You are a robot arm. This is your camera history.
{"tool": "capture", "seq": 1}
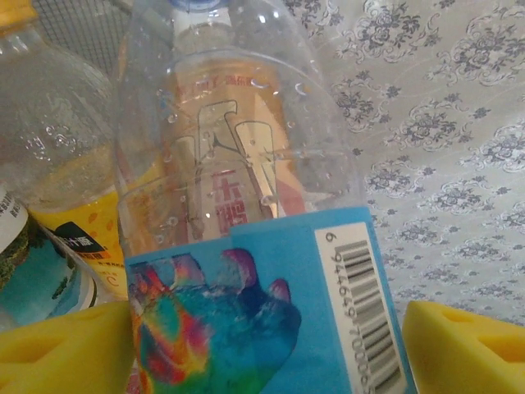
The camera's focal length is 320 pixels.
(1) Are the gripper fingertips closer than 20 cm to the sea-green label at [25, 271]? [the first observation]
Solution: Yes.
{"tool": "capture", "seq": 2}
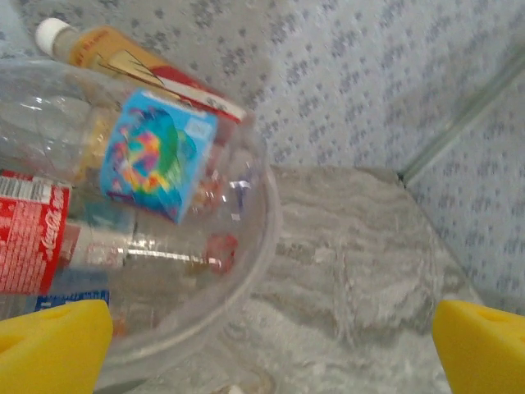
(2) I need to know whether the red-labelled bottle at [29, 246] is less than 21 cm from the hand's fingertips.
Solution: Yes.
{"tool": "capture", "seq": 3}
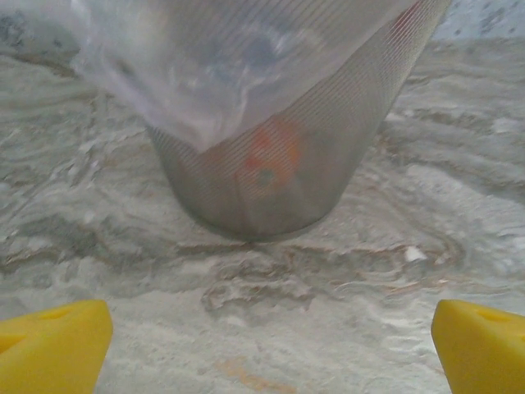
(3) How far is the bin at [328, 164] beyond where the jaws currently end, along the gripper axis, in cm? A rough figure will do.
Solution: The bin at [328, 164] is 17 cm ahead.
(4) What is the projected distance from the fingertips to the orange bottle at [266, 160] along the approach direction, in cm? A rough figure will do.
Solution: About 14 cm along the axis.
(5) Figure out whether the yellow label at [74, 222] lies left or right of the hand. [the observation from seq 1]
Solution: Left for the yellow label at [74, 222].
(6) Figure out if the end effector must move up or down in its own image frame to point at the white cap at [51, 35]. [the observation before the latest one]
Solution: Head up to aim at the white cap at [51, 35].
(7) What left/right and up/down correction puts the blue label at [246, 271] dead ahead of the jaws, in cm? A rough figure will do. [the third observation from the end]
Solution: Shift 1 cm to the left and 3 cm up.
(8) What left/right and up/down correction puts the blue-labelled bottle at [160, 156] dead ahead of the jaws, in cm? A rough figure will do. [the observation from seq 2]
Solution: Move the gripper 6 cm to the left and 2 cm up.
